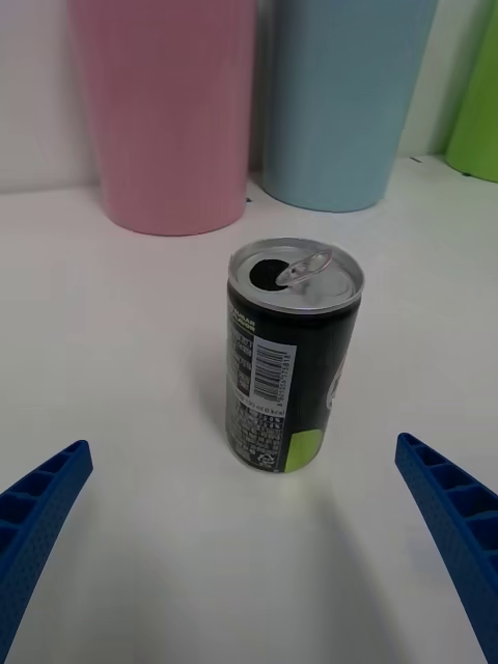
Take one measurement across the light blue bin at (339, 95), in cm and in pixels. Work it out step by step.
Actual size ≈ 14.2 cm
Edge pixels: (267, 100), (407, 106)
Size in the image = √((407 - 267)² + (106 - 100)²) = 140 px
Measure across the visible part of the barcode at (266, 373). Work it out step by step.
Actual size ≈ 1.3 cm
Edge pixels: (255, 372), (286, 375)
Size in the image = √((286 - 255)² + (375 - 372)²) = 31 px
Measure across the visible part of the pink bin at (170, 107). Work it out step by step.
Actual size ≈ 14.0 cm
Edge pixels: (89, 117), (249, 117)
Size in the image = 249 - 89 = 160 px
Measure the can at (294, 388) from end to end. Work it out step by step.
Actual size ≈ 11.2 cm
Edge pixels: (293, 470), (296, 239)
Size in the image = √((296 - 293)² + (470 - 239)²) = 231 px
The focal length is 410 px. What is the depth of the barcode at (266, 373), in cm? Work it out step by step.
Depth = focal length · actual size / size in the image = 410 · 1.3 / 31 = 17.2 cm
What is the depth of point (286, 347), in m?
0.148
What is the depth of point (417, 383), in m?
0.252
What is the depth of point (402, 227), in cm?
42.5
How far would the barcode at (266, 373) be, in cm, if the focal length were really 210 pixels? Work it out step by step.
Depth = focal length · actual size / size in the image = 210 · 1.3 / 31 = 8.8 cm
